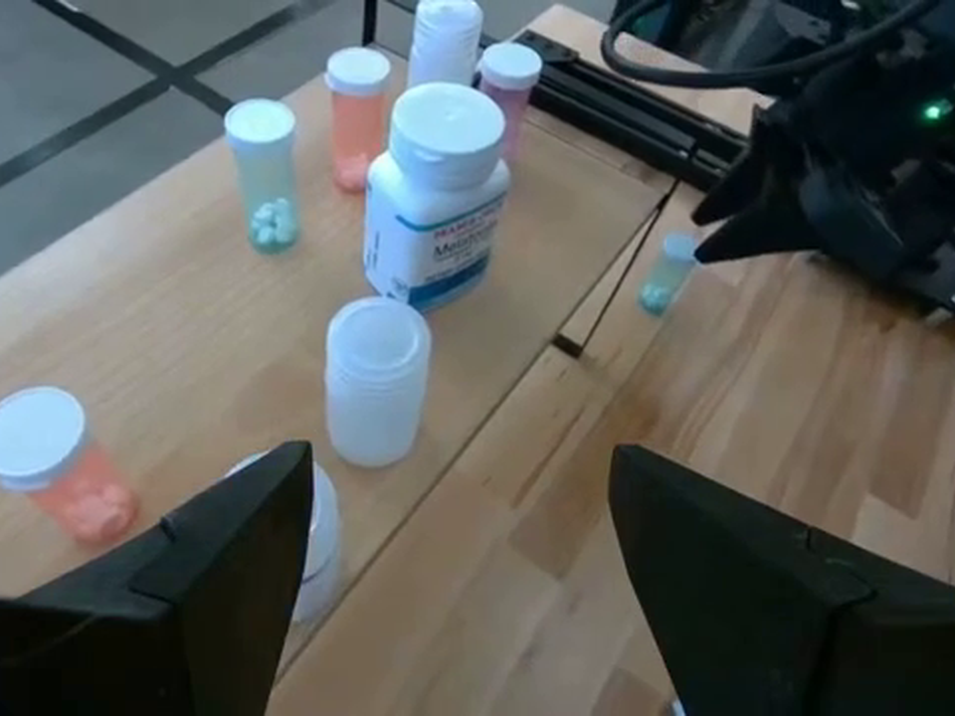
### Which side of the pink vial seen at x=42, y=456 would you tap to send it toward the middle of the picture, left or right? Format: JSON
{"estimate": "left"}

### Which side of the white bottle seen at x=440, y=172, left or right in the camera view, faces away from the pink vial? Format: JSON
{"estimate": "right"}

### Suppose you tipped the photo onto its side so its top edge faced right. Which of the pink vial or the white bottle seen at x=440, y=172 would sit nearer the right edge? Format: JSON
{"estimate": "the white bottle"}

